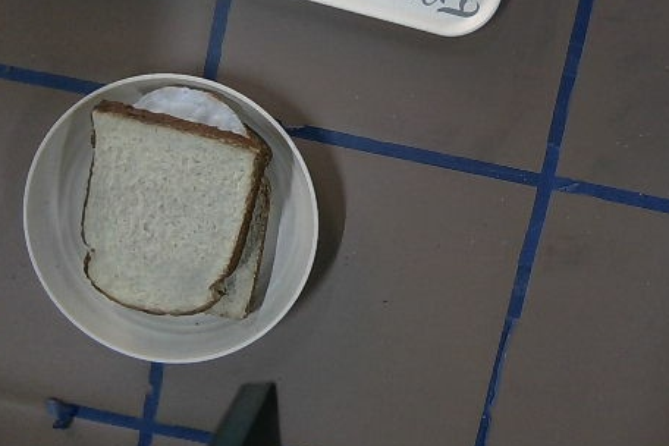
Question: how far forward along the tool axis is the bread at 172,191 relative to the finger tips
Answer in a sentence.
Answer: Counting only the direction the gripper points, the bread at 172,191 is ahead of the jaw tips by 283 mm.

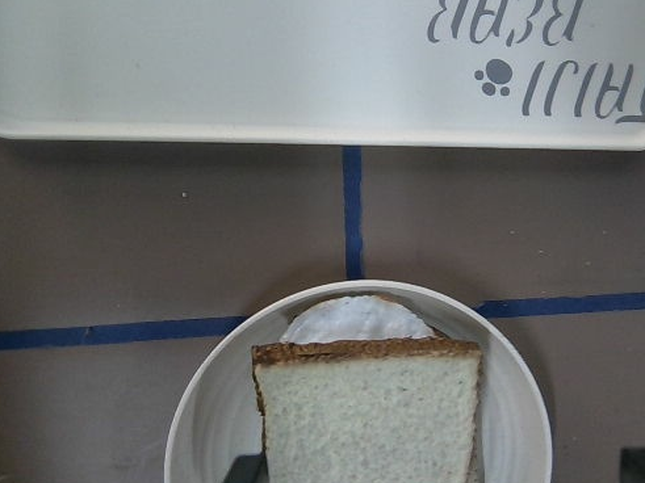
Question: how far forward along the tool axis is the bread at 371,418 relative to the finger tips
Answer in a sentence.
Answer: Counting only the direction the gripper points, the bread at 371,418 is ahead of the jaw tips by 130 mm.

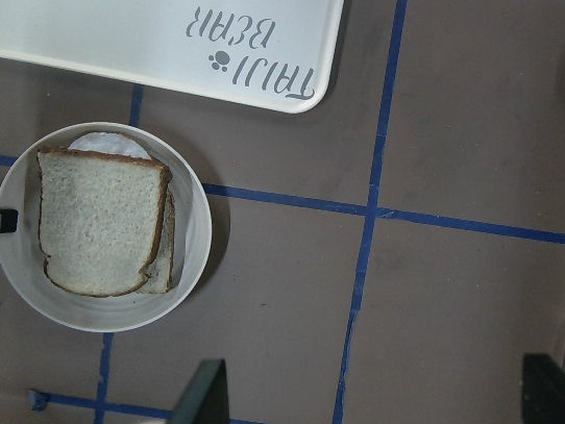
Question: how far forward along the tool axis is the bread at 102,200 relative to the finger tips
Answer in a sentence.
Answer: Counting only the direction the gripper points, the bread at 102,200 is ahead of the jaw tips by 295 mm.

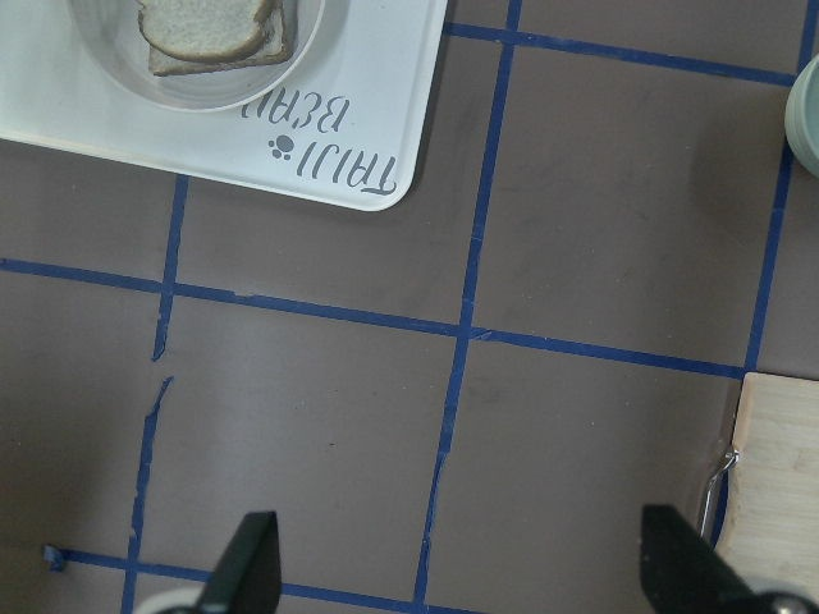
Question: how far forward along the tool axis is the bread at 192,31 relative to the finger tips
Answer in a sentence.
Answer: Counting only the direction the gripper points, the bread at 192,31 is ahead of the jaw tips by 303 mm.

